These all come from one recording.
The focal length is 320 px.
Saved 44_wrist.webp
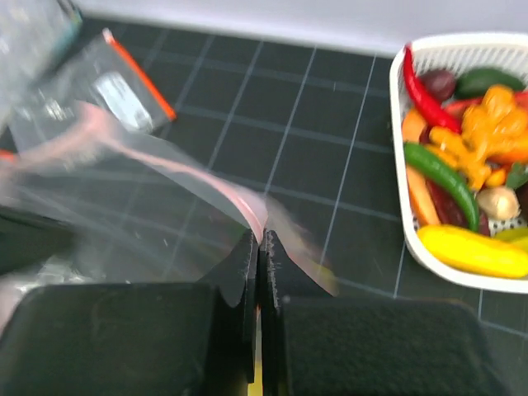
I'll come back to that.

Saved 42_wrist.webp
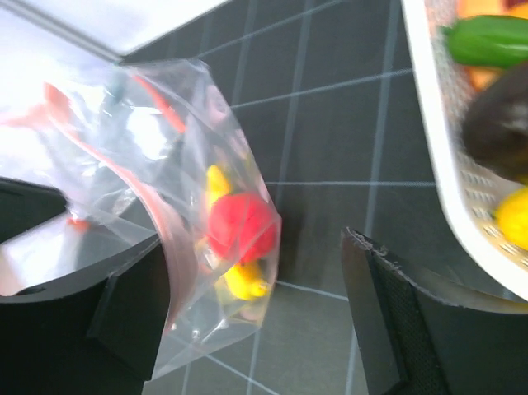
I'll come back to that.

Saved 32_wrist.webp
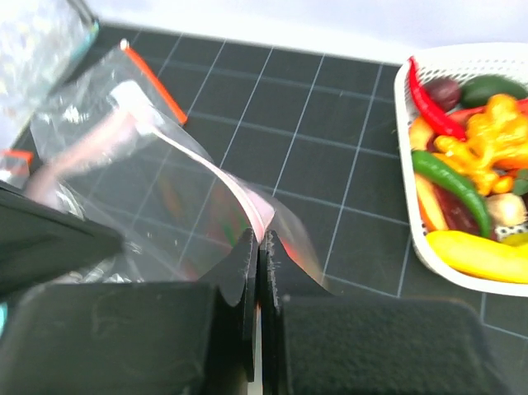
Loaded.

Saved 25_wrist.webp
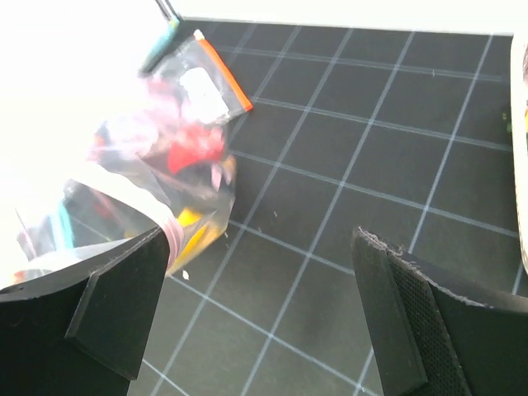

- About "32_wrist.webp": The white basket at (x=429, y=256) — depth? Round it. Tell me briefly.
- Approximately 15 in.
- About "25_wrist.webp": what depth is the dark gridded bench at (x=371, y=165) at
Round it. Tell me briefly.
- Roughly 17 in.
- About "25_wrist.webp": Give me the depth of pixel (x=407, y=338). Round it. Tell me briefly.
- It's roughly 4 in from the lens.
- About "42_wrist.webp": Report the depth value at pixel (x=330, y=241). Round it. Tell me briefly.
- Roughly 12 in from the viewpoint.
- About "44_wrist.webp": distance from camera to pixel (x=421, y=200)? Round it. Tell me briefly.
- 17 in from the camera.
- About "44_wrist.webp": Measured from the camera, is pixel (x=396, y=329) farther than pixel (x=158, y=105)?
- no
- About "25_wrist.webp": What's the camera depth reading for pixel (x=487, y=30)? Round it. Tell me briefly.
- 19 in or so.
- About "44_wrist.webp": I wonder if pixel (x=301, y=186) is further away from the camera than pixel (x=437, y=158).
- yes
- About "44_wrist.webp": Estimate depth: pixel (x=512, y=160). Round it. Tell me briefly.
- The camera is 17 in from pixel (x=512, y=160).
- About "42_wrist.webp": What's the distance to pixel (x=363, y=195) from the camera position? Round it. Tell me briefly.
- About 12 in from the camera.
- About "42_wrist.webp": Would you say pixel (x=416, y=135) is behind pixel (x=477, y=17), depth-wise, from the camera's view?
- yes
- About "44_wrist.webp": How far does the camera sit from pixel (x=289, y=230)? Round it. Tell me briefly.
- Roughly 19 in.
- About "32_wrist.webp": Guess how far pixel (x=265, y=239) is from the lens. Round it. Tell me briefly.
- Close to 5 in.
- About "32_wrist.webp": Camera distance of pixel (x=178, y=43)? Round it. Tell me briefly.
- The depth is 27 in.
